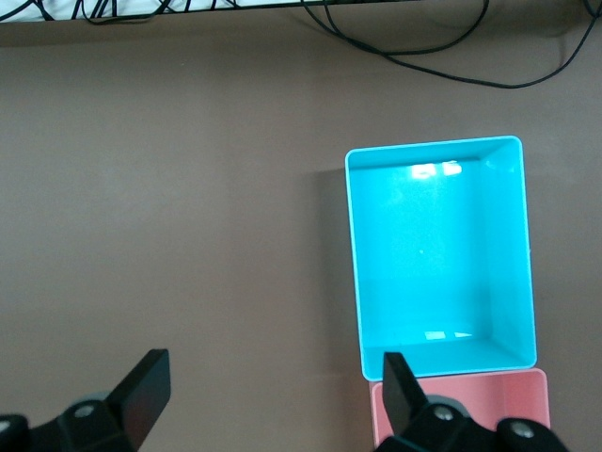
The blue bin at (x=437, y=209) measures twenty-five centimetres across.
The photo places the blue bin at (x=437, y=209) at a depth of fifty-nine centimetres.
In this image, the depth of the pink bin at (x=494, y=395) is roughly fifty-eight centimetres.
